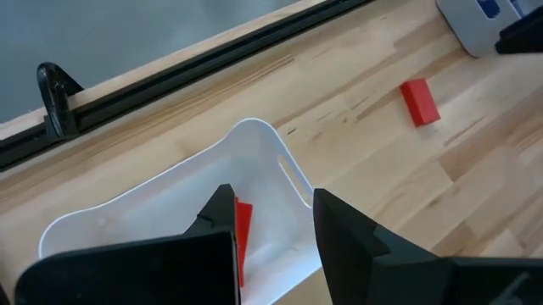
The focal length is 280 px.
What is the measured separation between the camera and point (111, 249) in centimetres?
3.8

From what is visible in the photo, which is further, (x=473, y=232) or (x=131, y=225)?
(x=473, y=232)

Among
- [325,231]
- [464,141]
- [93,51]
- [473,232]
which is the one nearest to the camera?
[325,231]

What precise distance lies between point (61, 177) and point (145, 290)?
29.5 centimetres

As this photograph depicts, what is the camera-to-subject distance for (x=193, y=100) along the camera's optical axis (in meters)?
0.311

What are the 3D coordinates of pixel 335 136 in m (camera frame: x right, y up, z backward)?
(0.076, 0.022, -0.336)

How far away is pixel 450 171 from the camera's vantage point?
359 millimetres

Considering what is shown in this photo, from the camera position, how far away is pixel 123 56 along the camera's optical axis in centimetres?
106.7

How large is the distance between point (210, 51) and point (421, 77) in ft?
0.946

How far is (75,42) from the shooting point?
3.408 ft

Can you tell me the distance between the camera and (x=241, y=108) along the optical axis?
12.57 inches

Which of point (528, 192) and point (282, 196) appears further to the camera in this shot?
point (528, 192)

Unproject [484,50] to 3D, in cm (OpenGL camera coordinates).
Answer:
(30.8, 15.3, -39.5)

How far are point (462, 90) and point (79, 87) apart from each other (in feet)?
1.643

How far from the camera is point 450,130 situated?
37.3 centimetres

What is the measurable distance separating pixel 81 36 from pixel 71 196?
3.525 feet

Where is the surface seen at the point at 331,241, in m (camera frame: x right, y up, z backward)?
(0.017, -0.026, -0.081)

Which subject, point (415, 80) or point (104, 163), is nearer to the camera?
point (104, 163)

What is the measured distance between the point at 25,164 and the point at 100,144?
0.224 feet

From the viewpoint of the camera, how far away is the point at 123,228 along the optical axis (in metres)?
0.268

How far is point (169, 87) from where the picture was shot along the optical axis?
301 mm

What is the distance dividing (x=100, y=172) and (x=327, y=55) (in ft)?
0.979

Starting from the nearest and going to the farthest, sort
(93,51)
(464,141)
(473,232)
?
(473,232) → (464,141) → (93,51)
